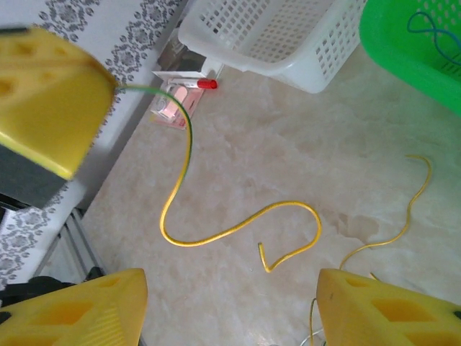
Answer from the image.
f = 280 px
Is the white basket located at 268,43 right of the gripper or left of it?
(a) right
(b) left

a

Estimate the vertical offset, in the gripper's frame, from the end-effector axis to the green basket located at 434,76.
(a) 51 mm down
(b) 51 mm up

b

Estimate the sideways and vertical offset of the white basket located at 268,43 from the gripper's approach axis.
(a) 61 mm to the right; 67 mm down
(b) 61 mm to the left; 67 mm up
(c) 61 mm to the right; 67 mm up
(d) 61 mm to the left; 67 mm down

c

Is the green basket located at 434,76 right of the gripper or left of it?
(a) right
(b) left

a

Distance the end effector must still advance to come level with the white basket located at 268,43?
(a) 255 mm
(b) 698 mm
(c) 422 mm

c

